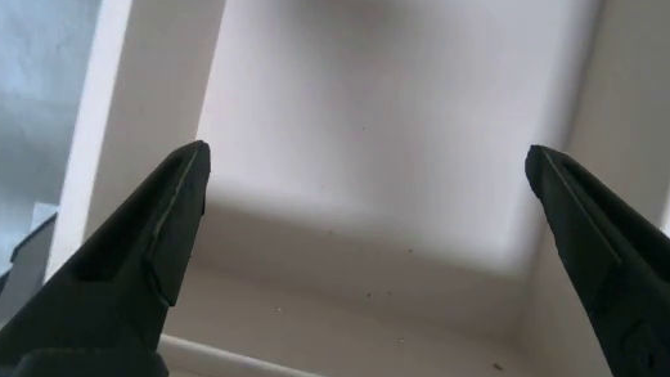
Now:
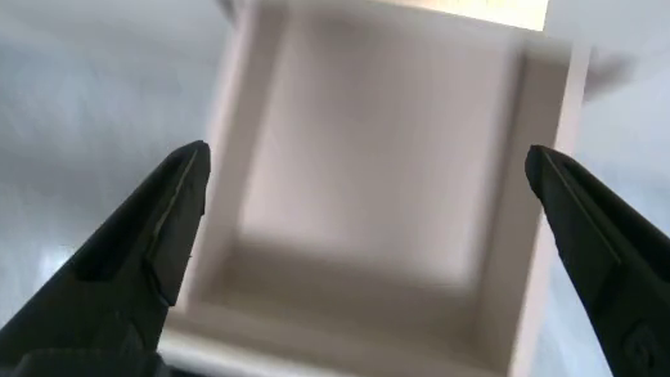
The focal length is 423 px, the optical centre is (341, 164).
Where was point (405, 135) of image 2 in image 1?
[436, 56]
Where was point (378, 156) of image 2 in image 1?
[396, 87]
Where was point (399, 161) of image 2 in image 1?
[426, 94]
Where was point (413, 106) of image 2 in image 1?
[449, 12]
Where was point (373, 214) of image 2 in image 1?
[387, 170]
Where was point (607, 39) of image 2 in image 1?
out of view
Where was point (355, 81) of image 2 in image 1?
out of view
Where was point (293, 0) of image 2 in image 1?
out of view
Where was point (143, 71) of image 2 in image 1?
out of view
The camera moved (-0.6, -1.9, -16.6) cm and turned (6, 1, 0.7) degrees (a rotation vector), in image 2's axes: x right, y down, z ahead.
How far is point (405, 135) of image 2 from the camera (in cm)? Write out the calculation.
In image 1: (436, 56)
Lens distortion: small
Corrected for the turn = (436, 56) rotated by (-6, -1, -0.7) degrees = (425, 101)
Shift in y = 101 - 135 = -34 px
Pixels from centre = 101 - 164 = -63 px
Depth = (focal length · move down - pixels from centre · move ahead) / shift = (423 · (-1.9) - (-63) · (-16.6)) / (-34) = (-803.7 - 1045.8) / (-34) = -1849.5 / (-34) = 54.4 cm
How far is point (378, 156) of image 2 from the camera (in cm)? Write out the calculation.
In image 1: (396, 87)
Lens distortion: small
Corrected for the turn = (396, 87) rotated by (-6, -1, -0.7) degrees = (387, 132)
Shift in y = 132 - 156 = -24 px
Pixels from centre = 132 - 164 = -32 px
Depth = (focal length · move down - pixels from centre · move ahead) / shift = (423 · (-1.9) - (-32) · (-16.6)) / (-24) = (-803.7 - 531.2) / (-24) = -1334.9 / (-24) = 55.6 cm
